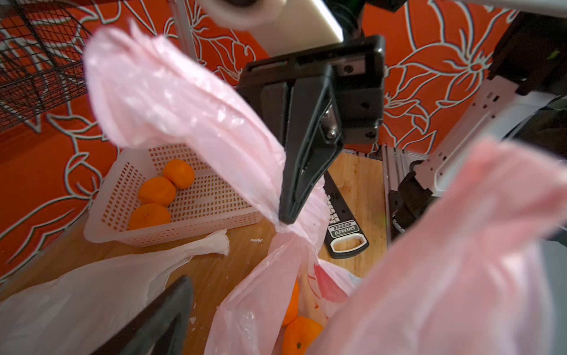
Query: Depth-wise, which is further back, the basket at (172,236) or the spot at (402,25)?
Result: spot at (402,25)
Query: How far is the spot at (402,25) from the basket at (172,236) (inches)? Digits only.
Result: 28.6
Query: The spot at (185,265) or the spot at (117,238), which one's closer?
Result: spot at (117,238)
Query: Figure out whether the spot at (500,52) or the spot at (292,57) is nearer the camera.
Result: spot at (292,57)
